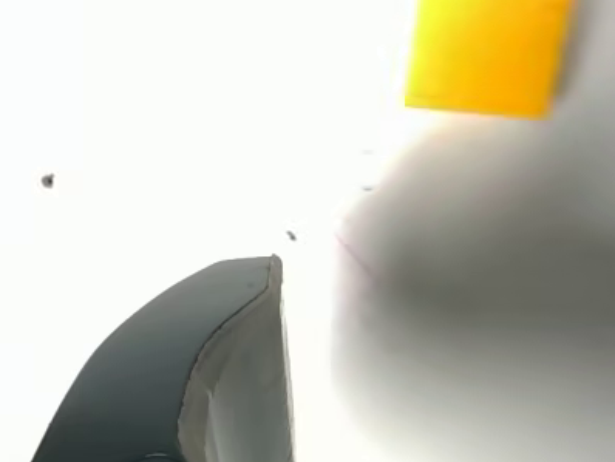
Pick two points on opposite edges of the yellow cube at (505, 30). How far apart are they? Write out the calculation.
True size ≈ 4.2 cm
Opposite edges: (414, 21), (567, 37)
Size in the image = √((567 − 414)² + (37 − 21)²) = 154 px
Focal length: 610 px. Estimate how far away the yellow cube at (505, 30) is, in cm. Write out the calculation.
Depth = focal length × true size / size in the image = 610 × 4.2 / 154 = 16.6 cm
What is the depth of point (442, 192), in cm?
21.4
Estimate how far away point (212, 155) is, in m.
0.226
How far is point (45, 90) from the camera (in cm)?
23.1
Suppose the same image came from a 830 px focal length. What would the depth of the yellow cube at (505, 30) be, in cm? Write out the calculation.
Depth = focal length × true size / size in the image = 830 × 4.2 / 154 = 22.6 cm
